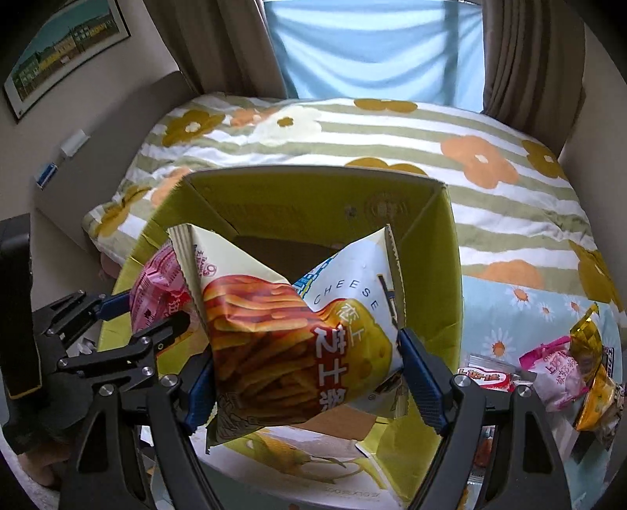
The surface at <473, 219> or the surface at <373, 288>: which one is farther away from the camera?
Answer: The surface at <473, 219> is more distant.
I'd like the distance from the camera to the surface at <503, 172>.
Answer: It's roughly 54.2cm from the lens.
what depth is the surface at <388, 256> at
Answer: It's about 11.6cm away.
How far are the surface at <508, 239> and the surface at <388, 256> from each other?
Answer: Close to 55.5cm.
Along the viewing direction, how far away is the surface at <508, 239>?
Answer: The surface at <508, 239> sits about 44.6cm away.
